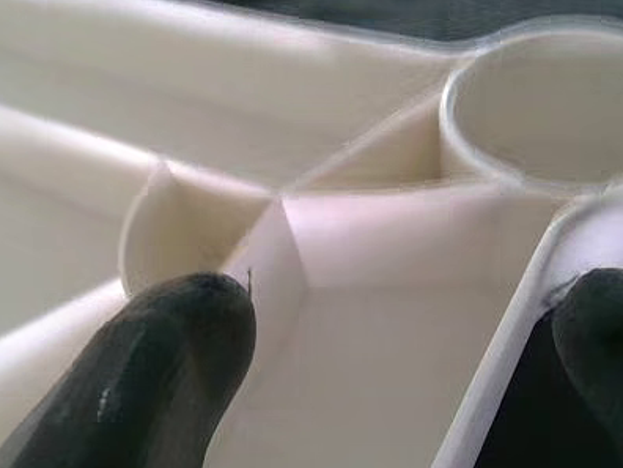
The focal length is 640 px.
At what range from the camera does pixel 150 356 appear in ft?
0.233

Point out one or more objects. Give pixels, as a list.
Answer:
- socket (573, 107)

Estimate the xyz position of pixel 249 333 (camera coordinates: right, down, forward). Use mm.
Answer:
(-10, 15, 100)

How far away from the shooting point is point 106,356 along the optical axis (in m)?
0.070

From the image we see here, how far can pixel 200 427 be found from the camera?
0.082 m

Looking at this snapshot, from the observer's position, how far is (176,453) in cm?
7.1

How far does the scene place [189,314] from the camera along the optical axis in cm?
8.3

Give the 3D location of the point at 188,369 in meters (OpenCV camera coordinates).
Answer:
(-0.015, 0.016, 0.078)

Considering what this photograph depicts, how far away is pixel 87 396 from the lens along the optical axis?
6.4 centimetres

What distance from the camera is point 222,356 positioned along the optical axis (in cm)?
9.0

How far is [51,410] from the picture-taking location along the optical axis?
0.210ft
